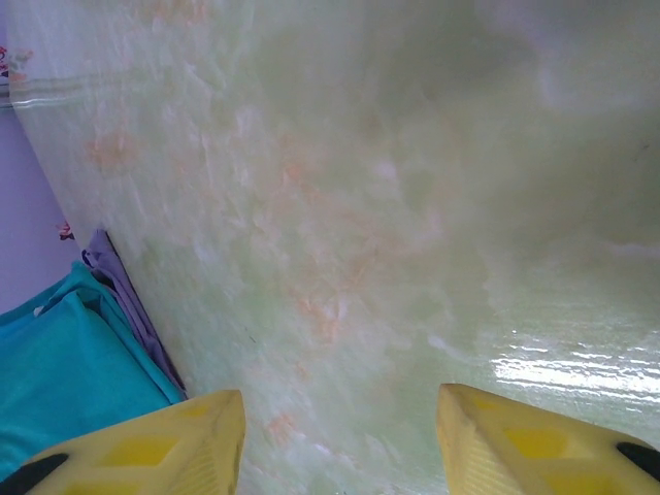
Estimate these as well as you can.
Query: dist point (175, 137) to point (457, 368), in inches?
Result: 7.8
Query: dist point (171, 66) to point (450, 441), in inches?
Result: 8.4
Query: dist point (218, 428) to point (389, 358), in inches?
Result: 4.0
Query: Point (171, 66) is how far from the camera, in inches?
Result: 8.2
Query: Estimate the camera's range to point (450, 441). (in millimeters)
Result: 84
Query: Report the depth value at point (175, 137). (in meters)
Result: 0.235
